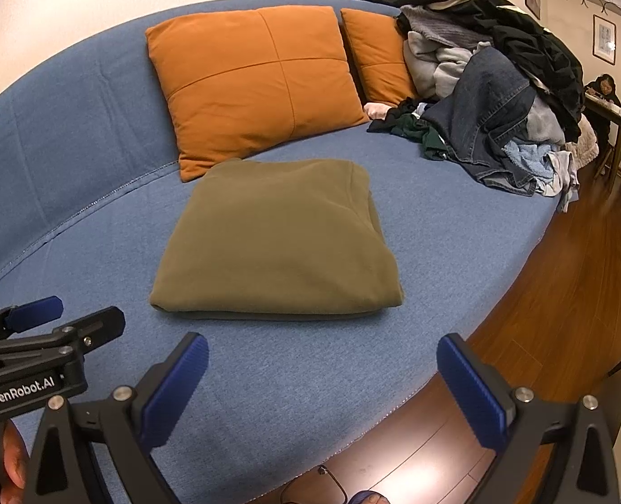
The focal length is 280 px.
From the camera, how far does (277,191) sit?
0.357 meters

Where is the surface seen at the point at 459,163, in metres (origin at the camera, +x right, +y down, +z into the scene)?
(0.347, -0.207, 0.554)

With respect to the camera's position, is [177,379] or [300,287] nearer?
[177,379]

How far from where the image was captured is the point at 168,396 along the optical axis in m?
0.074

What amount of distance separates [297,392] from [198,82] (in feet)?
1.962

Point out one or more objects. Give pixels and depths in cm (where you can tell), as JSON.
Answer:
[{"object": "blue sofa seat", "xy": [432, 233], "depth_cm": 39.3}, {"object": "person", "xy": [605, 94]}, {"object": "cable", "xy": [323, 470]}, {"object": "olive-green garment", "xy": [278, 241], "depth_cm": 29.6}]

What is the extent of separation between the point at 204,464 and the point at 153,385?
211 mm

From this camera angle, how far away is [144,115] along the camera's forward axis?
52.2 cm

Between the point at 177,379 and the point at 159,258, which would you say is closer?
the point at 177,379

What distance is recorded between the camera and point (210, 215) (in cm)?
34.6

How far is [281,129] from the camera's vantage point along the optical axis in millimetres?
599

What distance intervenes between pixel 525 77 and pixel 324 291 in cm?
73.8

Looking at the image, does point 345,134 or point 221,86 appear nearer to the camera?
point 221,86

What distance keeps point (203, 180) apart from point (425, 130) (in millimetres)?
543

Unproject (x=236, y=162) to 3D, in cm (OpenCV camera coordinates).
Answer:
(-13.9, -16.5, 48.0)

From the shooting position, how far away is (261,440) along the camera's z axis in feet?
0.707

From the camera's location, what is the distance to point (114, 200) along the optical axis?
21.87 inches

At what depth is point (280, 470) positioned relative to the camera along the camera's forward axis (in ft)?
0.671
